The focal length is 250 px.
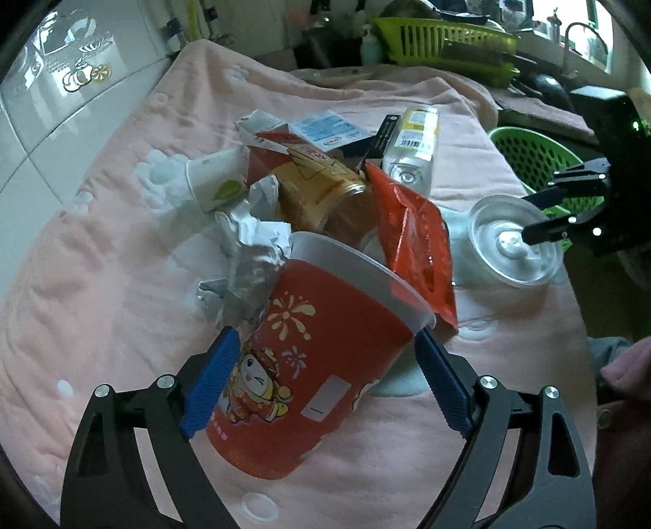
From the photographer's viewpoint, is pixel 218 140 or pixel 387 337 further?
pixel 218 140

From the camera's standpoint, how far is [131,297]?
22.4cm

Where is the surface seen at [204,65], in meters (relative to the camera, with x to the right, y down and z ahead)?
(-0.236, -0.378, 0.325)

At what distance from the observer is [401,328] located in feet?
0.334

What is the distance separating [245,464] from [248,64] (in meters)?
0.589

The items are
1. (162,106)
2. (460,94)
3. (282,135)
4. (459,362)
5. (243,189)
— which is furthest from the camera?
(460,94)

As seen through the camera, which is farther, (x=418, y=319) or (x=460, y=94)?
(x=460, y=94)

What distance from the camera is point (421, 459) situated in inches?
4.24

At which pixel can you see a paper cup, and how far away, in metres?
(216, 179), 0.244 metres

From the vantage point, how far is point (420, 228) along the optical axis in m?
0.148

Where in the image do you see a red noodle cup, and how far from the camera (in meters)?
[313, 374], 0.099 meters

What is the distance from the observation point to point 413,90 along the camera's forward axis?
1.298 ft

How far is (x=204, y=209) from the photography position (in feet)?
0.846

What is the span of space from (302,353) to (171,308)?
178mm

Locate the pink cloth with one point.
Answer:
(106, 285)

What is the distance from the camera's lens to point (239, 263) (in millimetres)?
126

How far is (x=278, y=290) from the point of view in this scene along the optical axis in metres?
0.117

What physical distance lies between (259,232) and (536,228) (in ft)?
0.678

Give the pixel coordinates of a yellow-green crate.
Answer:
(439,40)

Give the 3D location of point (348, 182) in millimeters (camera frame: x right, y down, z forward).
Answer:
(14, -55, 166)

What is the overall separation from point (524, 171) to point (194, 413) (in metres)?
0.652
